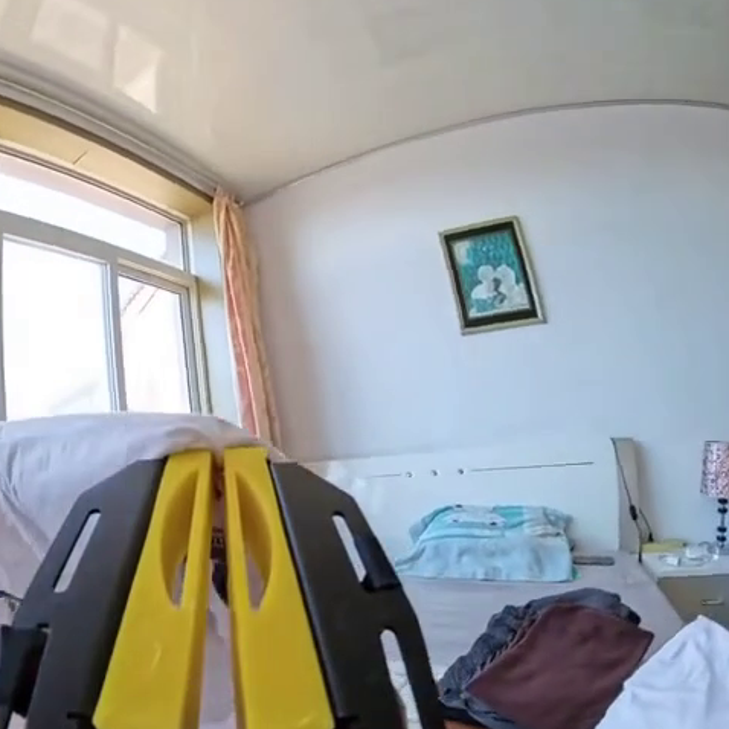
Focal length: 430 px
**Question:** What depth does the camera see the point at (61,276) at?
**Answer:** 1.92 m or so.

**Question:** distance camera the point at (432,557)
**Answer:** Depth: 1.86 m.

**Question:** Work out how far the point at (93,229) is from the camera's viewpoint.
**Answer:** Estimated at 2.28 m.

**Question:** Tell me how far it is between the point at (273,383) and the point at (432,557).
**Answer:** Straight line: 1.56 m.

